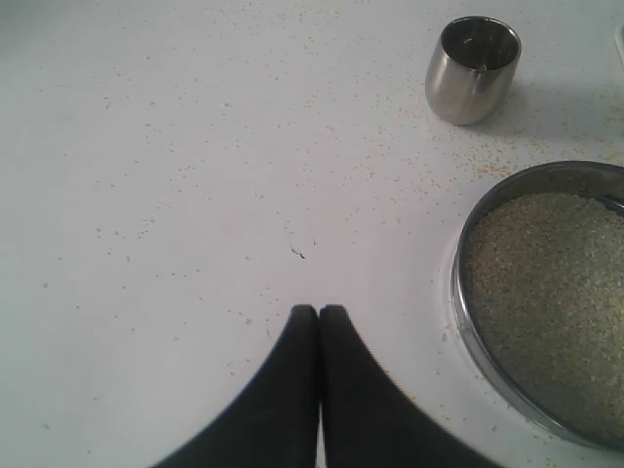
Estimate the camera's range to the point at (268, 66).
20.0 in or so.
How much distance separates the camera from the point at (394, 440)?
Close to 2.5 in.
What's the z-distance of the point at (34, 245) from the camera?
Its depth is about 16.2 in.
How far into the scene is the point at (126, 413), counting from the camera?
About 13.5 in from the camera.
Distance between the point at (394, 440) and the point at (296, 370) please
Roughly 1.0 in.
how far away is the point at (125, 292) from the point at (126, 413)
I'd say 3.6 in.
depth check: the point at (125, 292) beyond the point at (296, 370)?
yes
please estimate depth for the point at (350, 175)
Its depth is about 17.2 in.
